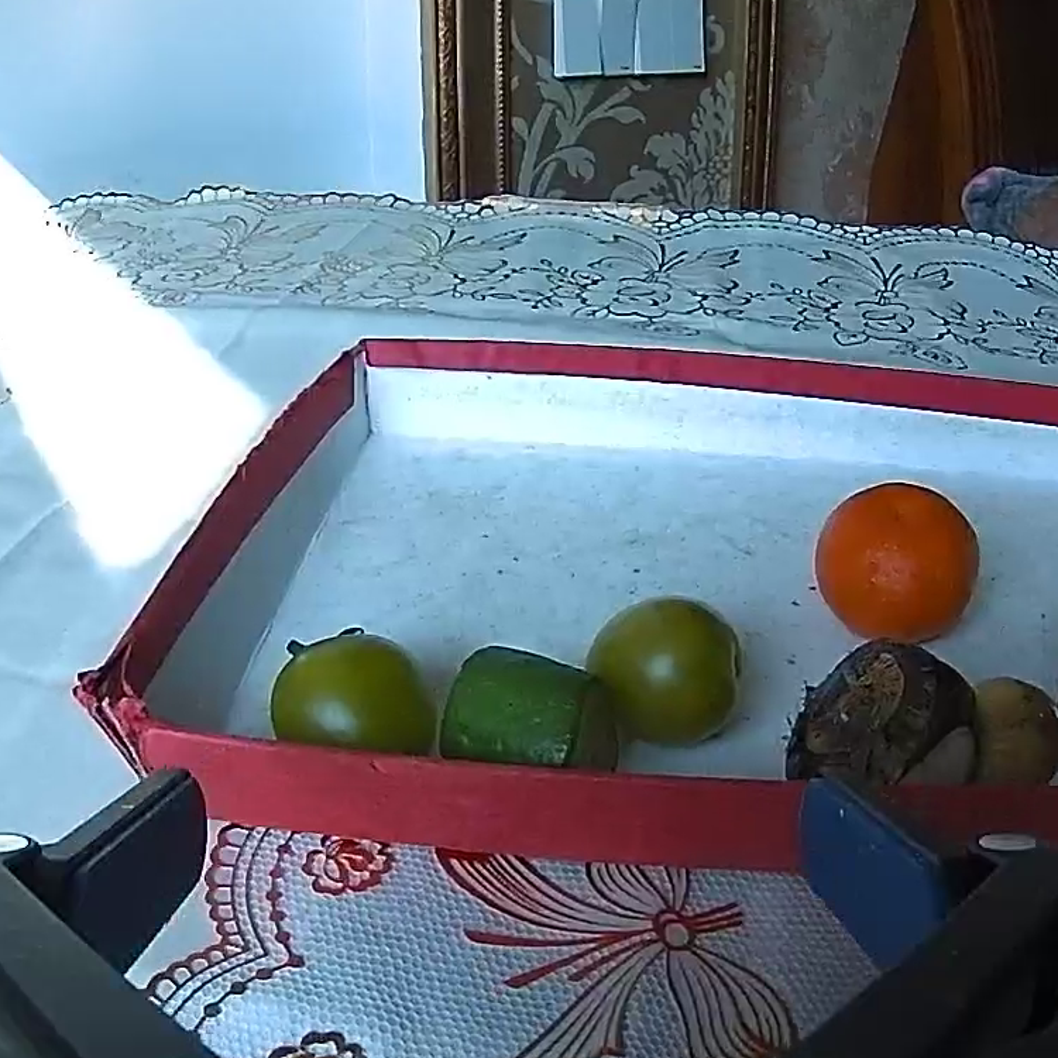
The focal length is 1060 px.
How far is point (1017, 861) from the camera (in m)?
0.092
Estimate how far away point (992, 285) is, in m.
0.531
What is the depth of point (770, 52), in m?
1.001
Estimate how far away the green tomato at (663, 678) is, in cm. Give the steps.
Actual size ≈ 3.1 cm
Edges: (663, 598), (663, 742)
Size in pixels = 742 − 598 = 144 px
Distance = focal length × actual size ÷ size in pixels = 1060 × 3.1 ÷ 144 = 22.8 cm
